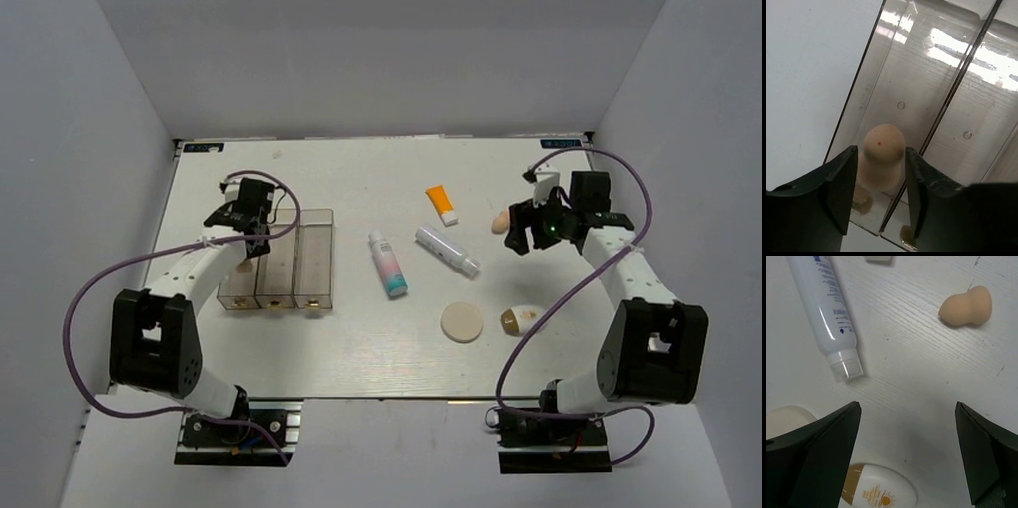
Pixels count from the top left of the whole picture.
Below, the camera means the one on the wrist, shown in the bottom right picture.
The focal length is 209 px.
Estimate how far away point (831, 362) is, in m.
0.229
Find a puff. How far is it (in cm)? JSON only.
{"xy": [781, 423], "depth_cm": 27.2}
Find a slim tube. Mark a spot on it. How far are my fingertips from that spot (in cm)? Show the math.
Where the fingertips would meet: pixel (907, 407), depth ~ 14.9 cm
Slim tube: pixel (825, 312), depth ~ 21.9 cm
Ahead = object depth - fingertip depth = 21.9 - 14.9 = 7.0 cm
Right of the fingertips ~ -9.0 cm
Down from the fingertips ~ -9.3 cm
Distance = sqrt(ahead**2 + right**2 + down**2) = sqrt(7.0**2 + (-9.0)**2 + (-9.3)**2) = 14.7 cm
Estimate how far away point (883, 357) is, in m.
0.258
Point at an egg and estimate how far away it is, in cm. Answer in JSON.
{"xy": [964, 307], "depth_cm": 21.4}
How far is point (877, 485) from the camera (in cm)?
25.1
